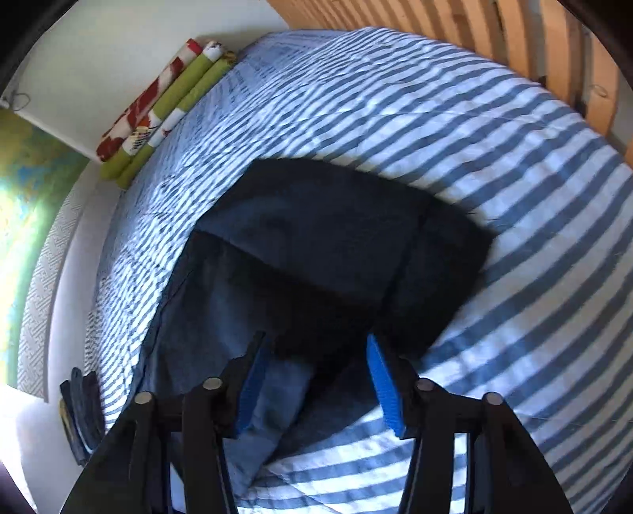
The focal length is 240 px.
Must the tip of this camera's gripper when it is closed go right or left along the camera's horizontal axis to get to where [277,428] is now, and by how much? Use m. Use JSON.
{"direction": "left", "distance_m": 0.025}

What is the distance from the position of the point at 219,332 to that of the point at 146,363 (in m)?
0.167

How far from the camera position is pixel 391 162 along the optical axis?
152 mm

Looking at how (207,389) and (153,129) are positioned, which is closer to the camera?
(207,389)

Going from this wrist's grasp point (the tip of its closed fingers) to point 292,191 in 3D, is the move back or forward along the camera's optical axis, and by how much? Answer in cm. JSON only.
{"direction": "forward", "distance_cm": 5.4}

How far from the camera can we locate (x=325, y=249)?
0.497ft

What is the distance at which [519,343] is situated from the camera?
81 mm

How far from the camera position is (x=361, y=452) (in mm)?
103

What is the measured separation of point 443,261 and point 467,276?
0.015 meters

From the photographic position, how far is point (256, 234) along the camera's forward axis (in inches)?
7.46

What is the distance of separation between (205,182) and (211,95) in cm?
66.5

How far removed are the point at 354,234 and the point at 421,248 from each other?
42mm

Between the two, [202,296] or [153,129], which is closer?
[202,296]

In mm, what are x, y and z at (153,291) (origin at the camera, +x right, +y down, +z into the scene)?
(-236, 23, 297)

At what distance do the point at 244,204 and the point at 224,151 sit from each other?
0.173 meters

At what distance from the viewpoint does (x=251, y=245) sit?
188 millimetres

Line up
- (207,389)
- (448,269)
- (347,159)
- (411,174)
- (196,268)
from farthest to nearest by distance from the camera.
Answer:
(196,268) → (347,159) → (411,174) → (448,269) → (207,389)

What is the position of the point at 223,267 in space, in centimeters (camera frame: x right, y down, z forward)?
(-7.9, -0.7, 19.8)

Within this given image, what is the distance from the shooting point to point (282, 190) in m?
0.188

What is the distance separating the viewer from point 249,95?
1.242 feet

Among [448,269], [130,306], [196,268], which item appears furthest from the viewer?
[130,306]

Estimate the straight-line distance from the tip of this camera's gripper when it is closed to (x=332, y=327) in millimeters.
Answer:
11

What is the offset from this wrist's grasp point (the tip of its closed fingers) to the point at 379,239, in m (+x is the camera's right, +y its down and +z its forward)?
(0.034, -0.057, 0.006)

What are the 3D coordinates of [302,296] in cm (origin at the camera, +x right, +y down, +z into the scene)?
(-0.9, 1.3, 14.9)

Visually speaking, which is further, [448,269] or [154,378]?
[154,378]

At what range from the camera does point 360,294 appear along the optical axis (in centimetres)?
13.1

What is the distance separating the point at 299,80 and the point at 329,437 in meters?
0.427
